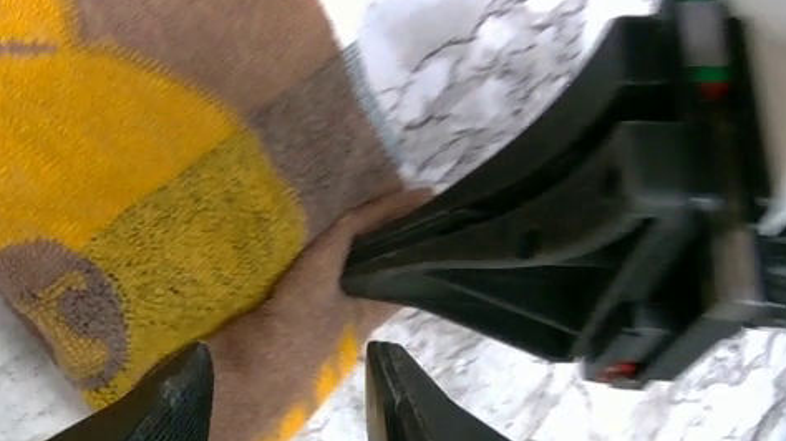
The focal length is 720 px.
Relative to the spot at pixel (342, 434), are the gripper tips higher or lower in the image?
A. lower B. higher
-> B
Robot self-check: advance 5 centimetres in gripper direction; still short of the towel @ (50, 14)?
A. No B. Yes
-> B
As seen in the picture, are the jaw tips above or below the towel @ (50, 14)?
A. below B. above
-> A
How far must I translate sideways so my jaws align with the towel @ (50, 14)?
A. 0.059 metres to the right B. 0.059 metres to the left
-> B
